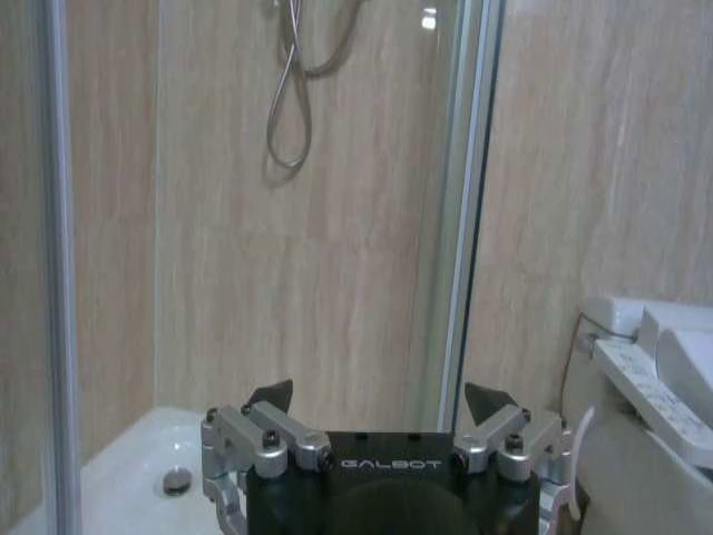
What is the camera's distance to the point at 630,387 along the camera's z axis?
2.278 feet

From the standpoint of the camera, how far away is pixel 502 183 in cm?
101.0

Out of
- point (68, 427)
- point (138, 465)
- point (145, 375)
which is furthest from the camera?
point (145, 375)

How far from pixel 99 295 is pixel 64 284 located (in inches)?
28.80

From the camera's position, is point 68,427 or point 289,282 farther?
point 289,282

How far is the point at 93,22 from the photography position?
2.644 feet

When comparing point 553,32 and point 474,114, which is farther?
point 553,32

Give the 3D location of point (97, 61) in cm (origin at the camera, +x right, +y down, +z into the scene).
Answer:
(-60.6, -35.1, 82.5)

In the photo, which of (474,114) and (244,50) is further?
(244,50)

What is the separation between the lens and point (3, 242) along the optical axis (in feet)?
2.158

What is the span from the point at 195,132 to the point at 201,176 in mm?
95

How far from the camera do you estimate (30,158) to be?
0.259m

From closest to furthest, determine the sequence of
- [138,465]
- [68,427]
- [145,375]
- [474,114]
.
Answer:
[68,427] → [474,114] → [138,465] → [145,375]

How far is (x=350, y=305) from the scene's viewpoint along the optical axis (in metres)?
1.052

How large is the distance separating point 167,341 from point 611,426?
1177 mm

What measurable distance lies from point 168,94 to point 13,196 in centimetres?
46.5

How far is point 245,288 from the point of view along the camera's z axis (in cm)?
106.2

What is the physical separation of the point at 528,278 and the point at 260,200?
0.782 m

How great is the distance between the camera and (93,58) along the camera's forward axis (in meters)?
0.811

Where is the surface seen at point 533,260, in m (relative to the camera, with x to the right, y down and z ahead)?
(0.479, -0.016, 1.021)

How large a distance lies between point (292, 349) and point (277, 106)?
524 millimetres

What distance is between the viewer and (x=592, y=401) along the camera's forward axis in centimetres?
86.9

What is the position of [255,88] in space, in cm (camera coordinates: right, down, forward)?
(-30.2, -37.8, 102.1)
